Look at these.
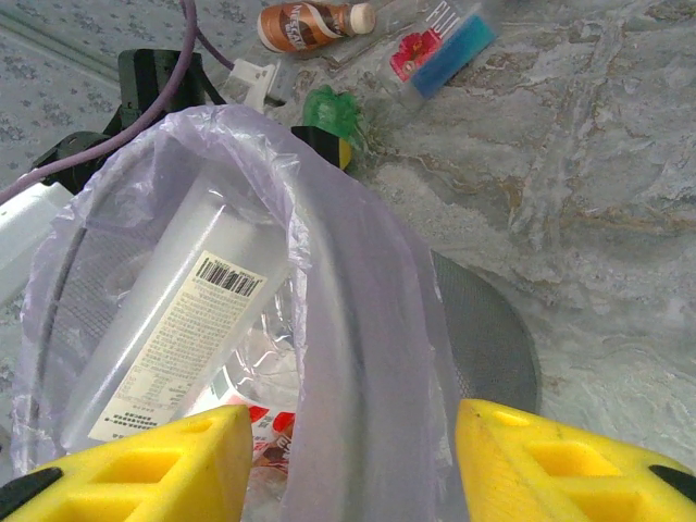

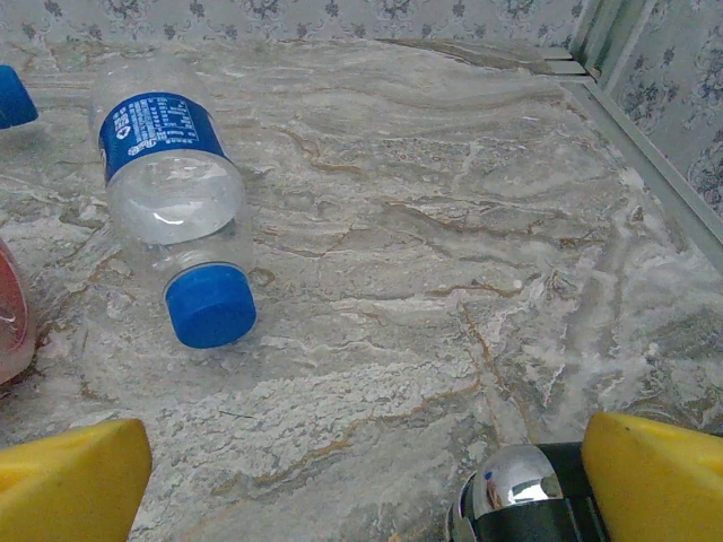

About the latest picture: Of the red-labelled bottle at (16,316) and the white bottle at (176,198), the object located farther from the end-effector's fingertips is the red-labelled bottle.
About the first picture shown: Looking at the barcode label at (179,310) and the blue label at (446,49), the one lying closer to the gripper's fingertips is the barcode label.
